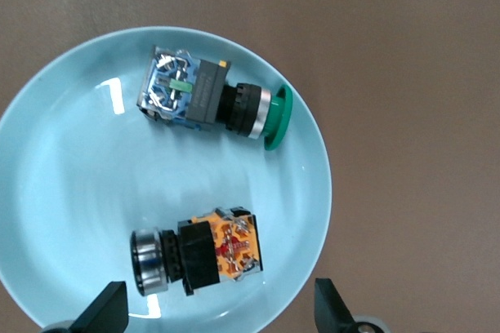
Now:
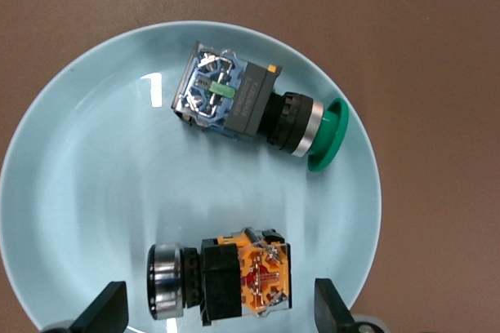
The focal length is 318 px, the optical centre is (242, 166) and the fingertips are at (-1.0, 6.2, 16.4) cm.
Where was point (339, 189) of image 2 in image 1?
[293, 165]
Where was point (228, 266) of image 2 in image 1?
[202, 240]
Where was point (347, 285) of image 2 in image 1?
[309, 247]
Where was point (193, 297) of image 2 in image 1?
[175, 271]
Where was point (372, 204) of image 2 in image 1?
[322, 175]
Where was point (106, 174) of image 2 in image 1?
[82, 173]
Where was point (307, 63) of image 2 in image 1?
[254, 57]
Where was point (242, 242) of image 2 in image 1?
[213, 219]
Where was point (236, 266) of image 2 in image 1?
[210, 239]
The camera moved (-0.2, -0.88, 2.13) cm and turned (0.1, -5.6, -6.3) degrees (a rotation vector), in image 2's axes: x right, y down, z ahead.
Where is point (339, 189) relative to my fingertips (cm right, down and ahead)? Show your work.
Same point in image 1: (293, 165)
Lens distortion: small
Without the rotation = (293, 165) rotated by (-0.1, 5.6, 6.3) degrees = (325, 173)
Disparity in y = 173 - 189 = -16 px
Pixels from centre = 173 - 166 = 7 px
Depth = (focal length * move down - pixels from centre * move ahead) / disparity = (318 * (-0.88) - 7 * 2.13) / (-16) = (-279.84 - 14.91) / (-16) = -294.75 / (-16) = 18.4 cm
Right of the camera = (x - centre x) * depth / focal length = (339 - 242) * 18.4 / 318 = 5.6 cm
Down from the camera = (y - centre y) * depth / focal length = (189 - 166) * 18.4 / 318 = 1.3 cm
From the fingertips = (right, down, depth) - fingertips = (5.6, 1.3, 18.4) - (-1.0, 6.2, 16.4) = (6.6, -4.9, 2.0) cm
If I closed now, would that point be between the fingertips? no
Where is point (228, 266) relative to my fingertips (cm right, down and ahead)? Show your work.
Same point in image 1: (202, 240)
Lens distortion: small
Without the rotation = (202, 240) rotated by (-0.1, 5.6, 6.3) degrees = (225, 237)
Disparity in y = 237 - 266 = -29 px
Pixels from centre = 237 - 166 = 71 px
Depth = (focal length * move down - pixels from centre * move ahead) / disparity = (318 * (-0.88) - 71 * 2.13) / (-29) = (-279.84 - 151.23) / (-29) = -431.07 / (-29) = 14.9 cm
Right of the camera = (x - centre x) * depth / focal length = (228 - 242) * 14.9 / 318 = -0.7 cm
Down from the camera = (y - centre y) * depth / focal length = (266 - 166) * 14.9 / 318 = 4.7 cm
From the fingertips = (right, down, depth) - fingertips = (-0.7, 4.7, 14.9) - (-1.0, 6.2, 16.4) = (0.3, -1.5, -1.5) cm
If I closed now, would that point be between the fingertips? maybe
